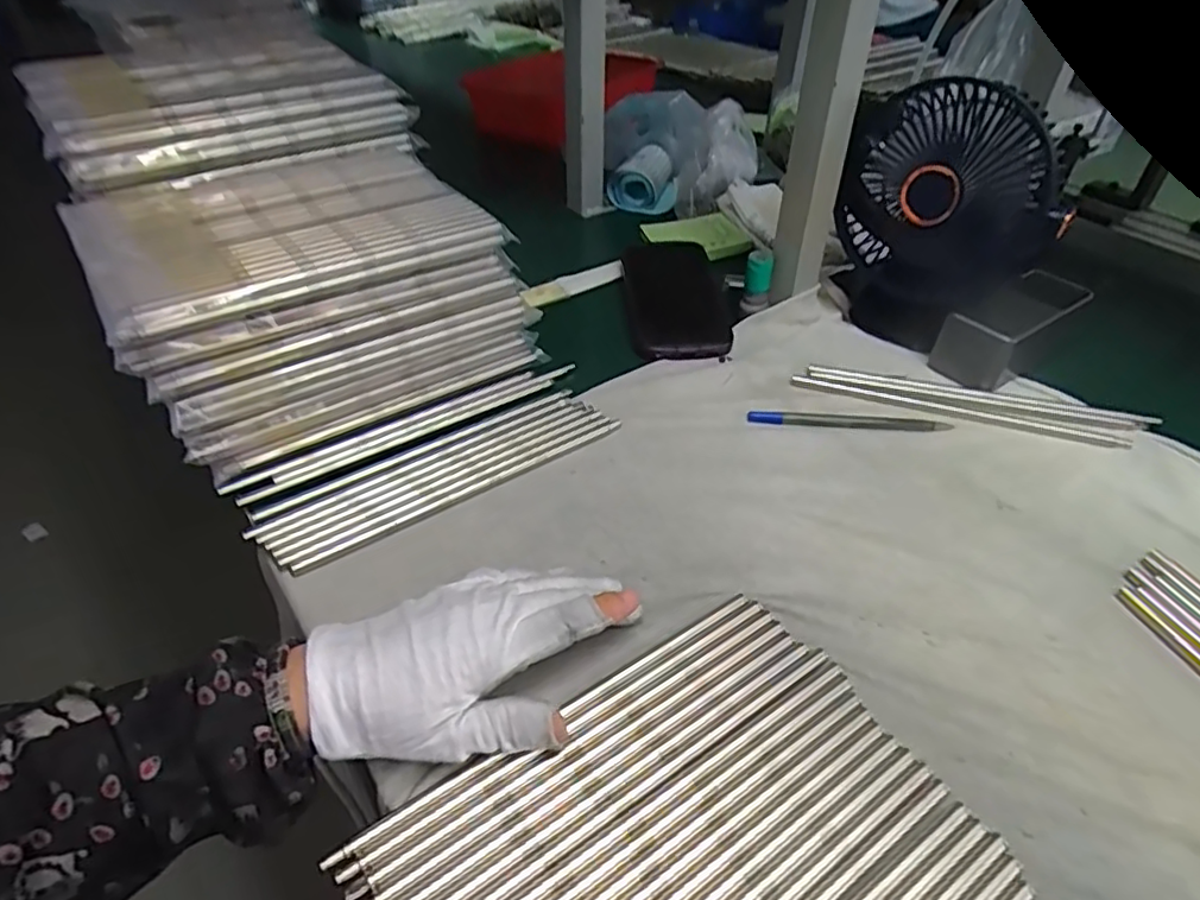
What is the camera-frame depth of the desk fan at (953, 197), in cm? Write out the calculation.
Opposite edges: (926, 79), (926, 353)
Physical span parallel to the image plane ≈ 20.8 cm
Apparent span = 353 − 79 = 274 px
Focal length ≈ 700 px
Distance from the camera = focal length × physical span / apparent span = 700 × 20.8 / 274 = 53.1 cm
